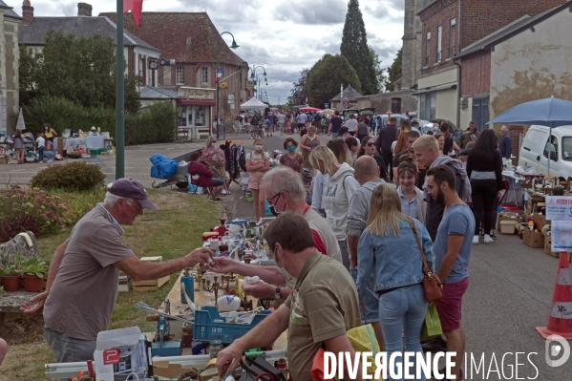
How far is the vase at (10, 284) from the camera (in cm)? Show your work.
Opposite edges: (1, 281), (19, 281)
Real span ≈ 23.4 cm
Span in the image = 19 - 1 = 18 px
Focal length ≈ 720 px
Distance = focal length × real span / span in the image = 720 × 23.4 / 18 = 936.0 cm
